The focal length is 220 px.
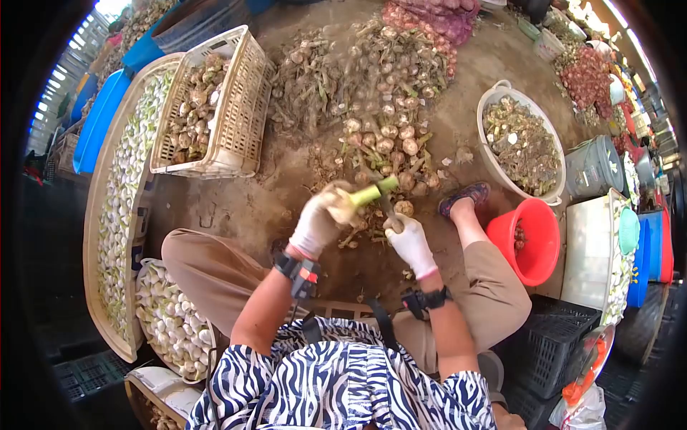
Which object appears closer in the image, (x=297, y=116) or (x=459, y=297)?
(x=459, y=297)

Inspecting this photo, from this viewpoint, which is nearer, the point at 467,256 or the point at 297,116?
the point at 467,256

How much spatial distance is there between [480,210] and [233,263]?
81.6 centimetres

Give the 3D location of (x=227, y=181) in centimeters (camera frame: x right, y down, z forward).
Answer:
(-51.9, -16.7, 77.2)

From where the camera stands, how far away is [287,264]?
0.37 m

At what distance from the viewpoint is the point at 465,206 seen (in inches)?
27.06

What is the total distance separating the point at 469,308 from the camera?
1.340 ft

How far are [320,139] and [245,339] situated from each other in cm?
70.5

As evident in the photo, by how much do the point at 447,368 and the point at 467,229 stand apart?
1.396ft

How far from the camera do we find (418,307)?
41.9 cm

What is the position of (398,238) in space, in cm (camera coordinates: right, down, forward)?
(8.6, 3.1, 42.1)

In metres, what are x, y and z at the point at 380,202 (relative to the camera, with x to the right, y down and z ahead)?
(0.091, -0.073, 0.774)

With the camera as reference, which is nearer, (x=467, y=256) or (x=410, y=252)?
(x=410, y=252)

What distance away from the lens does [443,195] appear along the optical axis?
2.550ft

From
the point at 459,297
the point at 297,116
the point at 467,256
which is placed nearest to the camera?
the point at 459,297

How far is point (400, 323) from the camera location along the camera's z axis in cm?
47.3

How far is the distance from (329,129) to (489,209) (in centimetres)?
73.0

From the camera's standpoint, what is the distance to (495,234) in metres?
0.65

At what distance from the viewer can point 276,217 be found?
2.494 feet

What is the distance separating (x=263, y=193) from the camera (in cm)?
77.5

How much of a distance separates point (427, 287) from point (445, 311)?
0.06 metres

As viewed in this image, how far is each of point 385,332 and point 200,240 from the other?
46.0 cm

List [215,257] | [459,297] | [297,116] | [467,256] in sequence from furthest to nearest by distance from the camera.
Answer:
[297,116] > [467,256] > [459,297] > [215,257]
